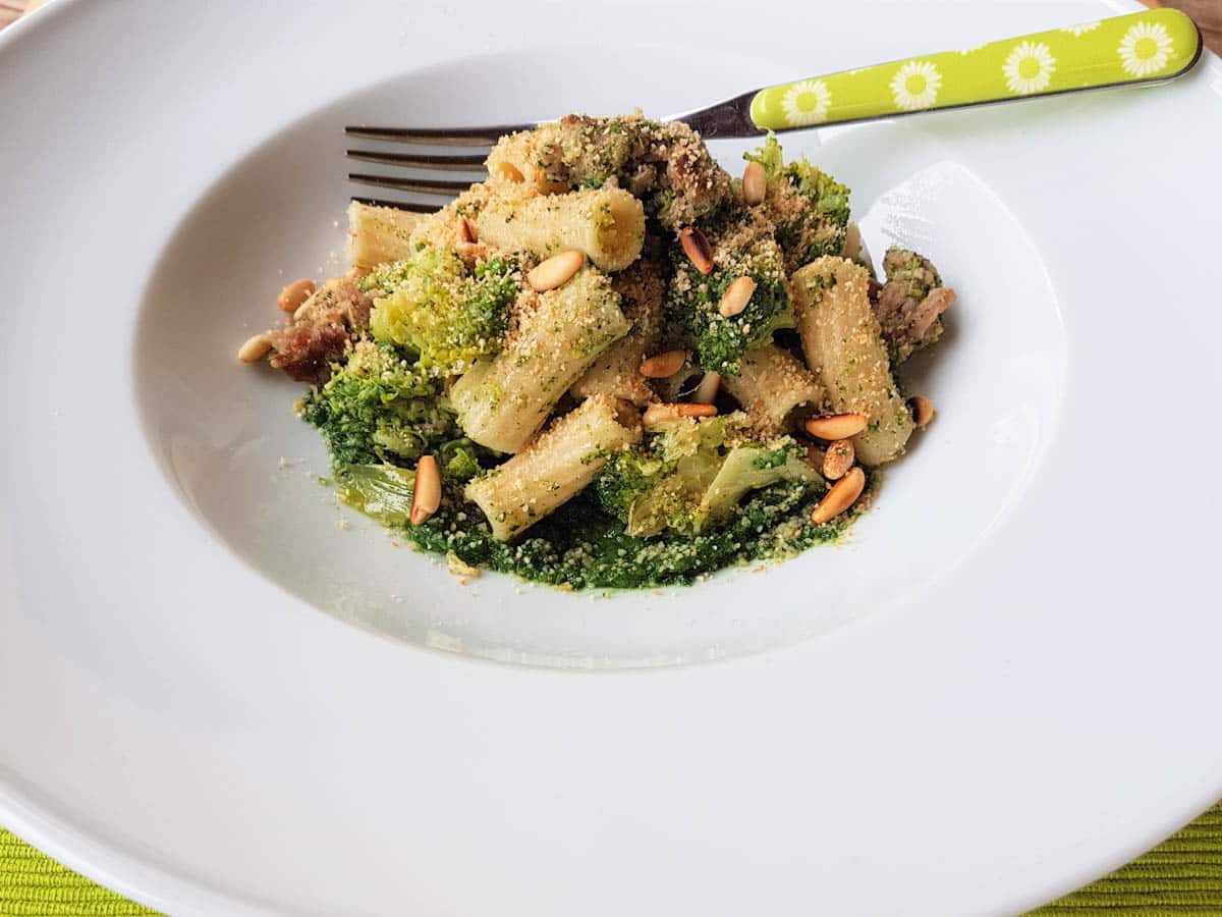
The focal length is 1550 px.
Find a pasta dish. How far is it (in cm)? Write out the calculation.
Position in the image: (610, 360)
Edges: (243, 360), (937, 335)
Span in the image = sqrt((937 - 243)^2 + (360 - 335)^2) = 694 px
True span: about 14.6 cm
Depth = focal length * true span / span in the image = 1550 * 14.6 / 694 = 32.6 cm
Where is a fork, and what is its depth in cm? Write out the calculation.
Position in the image: (857, 94)
Edges: (350, 173), (1200, 39)
Span in the image = sqrt((1200 - 350)^2 + (173 - 39)^2) = 860 px
True span: about 18.5 cm
Depth = focal length * true span / span in the image = 1550 * 18.5 / 860 = 33.3 cm
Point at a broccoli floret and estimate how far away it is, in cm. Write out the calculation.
Position in the image: (692, 476)
Edges: (600, 497), (800, 448)
Span in the image = sqrt((800 - 600)^2 + (497 - 448)^2) = 206 px
True span: about 4.3 cm
Depth = focal length * true span / span in the image = 1550 * 4.3 / 206 = 32.4 cm
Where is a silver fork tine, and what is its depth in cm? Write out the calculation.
Position in the image: (439, 133)
Edges: (346, 133), (537, 126)
Span in the image = sqrt((537 - 346)^2 + (133 - 126)^2) = 191 px
True span: about 4.6 cm
Depth = focal length * true span / span in the image = 1550 * 4.6 / 191 = 37.3 cm
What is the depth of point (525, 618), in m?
0.314
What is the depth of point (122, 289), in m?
0.334
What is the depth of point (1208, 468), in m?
0.289
